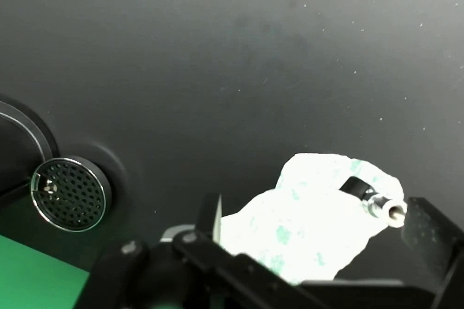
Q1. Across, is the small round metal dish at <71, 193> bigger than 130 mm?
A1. No.

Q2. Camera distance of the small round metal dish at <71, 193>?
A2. Approximately 394 mm.

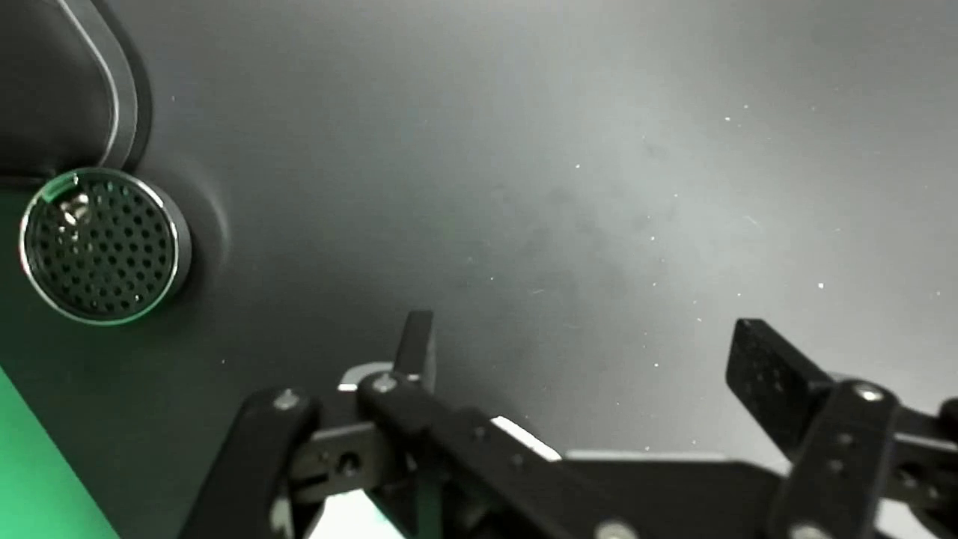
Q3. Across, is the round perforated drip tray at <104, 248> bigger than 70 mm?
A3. Yes.

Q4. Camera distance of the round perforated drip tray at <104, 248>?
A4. Approximately 318 mm.

